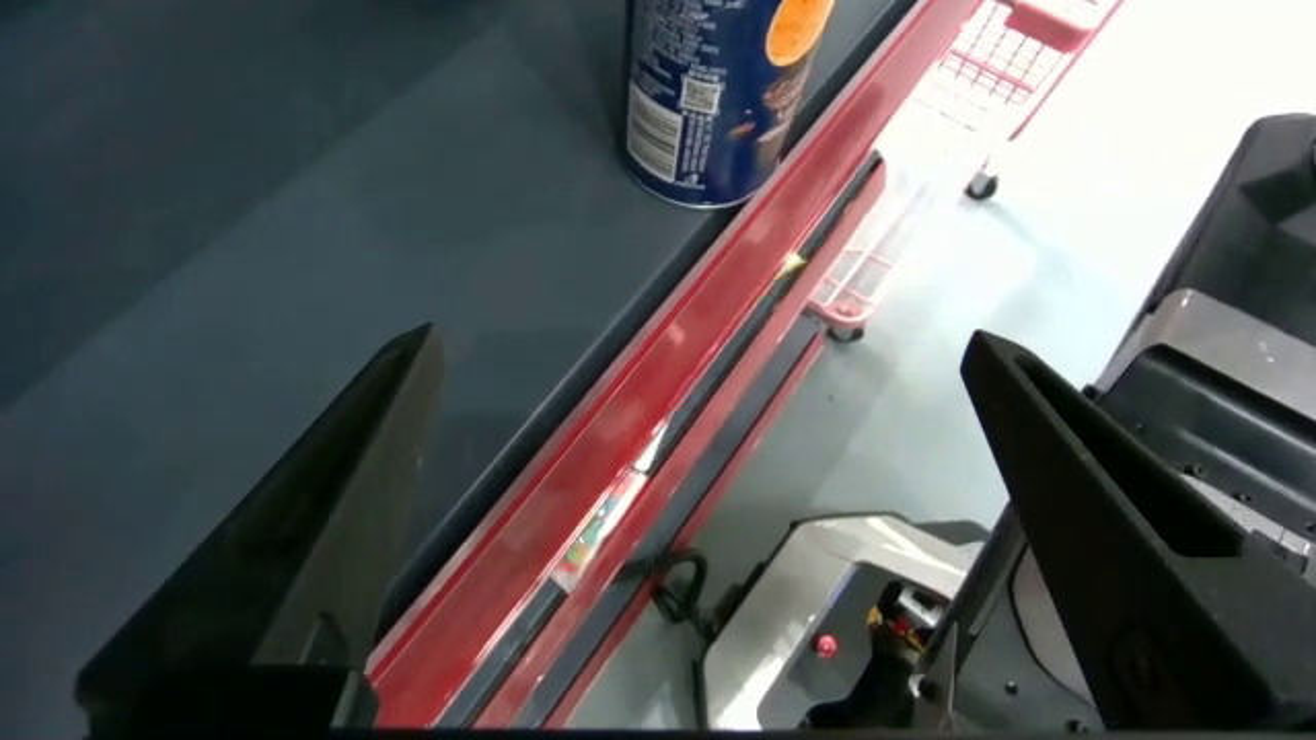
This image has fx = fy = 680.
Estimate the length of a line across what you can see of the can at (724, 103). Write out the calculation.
Real size ≈ 6.0 cm
Edges: (628, 103), (798, 103)
Size in pixels = 798 - 628 = 170 px
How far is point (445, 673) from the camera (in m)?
0.20
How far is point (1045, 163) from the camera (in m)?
1.60
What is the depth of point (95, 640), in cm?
19.2
